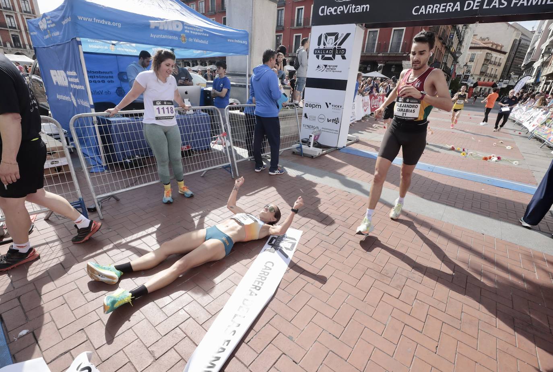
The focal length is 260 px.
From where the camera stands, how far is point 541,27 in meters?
55.7

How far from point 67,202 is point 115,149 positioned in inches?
114

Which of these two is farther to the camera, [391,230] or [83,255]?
[391,230]

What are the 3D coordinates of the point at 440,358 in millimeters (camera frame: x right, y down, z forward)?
(1284, 1351, 2051)

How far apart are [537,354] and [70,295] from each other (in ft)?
13.2

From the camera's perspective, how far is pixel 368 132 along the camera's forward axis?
10.8m

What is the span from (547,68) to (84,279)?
189 feet

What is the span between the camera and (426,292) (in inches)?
107

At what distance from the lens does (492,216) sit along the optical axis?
4.36m

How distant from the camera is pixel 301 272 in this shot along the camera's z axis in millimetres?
2863

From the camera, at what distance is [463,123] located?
15211mm

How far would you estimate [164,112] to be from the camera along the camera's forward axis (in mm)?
3766

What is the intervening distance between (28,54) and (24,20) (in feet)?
18.7

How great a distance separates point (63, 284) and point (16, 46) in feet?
223

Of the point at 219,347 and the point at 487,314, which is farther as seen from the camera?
the point at 487,314

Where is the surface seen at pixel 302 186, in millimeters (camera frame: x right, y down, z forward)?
(492, 0, 5055)

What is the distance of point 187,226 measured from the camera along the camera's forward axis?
3.54m

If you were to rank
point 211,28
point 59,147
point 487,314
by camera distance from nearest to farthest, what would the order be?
1. point 487,314
2. point 59,147
3. point 211,28

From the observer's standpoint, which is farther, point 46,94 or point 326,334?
point 46,94

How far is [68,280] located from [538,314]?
181 inches

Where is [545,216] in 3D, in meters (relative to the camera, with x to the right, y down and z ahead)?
(4.74, 0.54, 4.62)

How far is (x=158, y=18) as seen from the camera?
5383mm

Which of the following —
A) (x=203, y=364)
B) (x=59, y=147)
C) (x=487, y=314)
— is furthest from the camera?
(x=59, y=147)
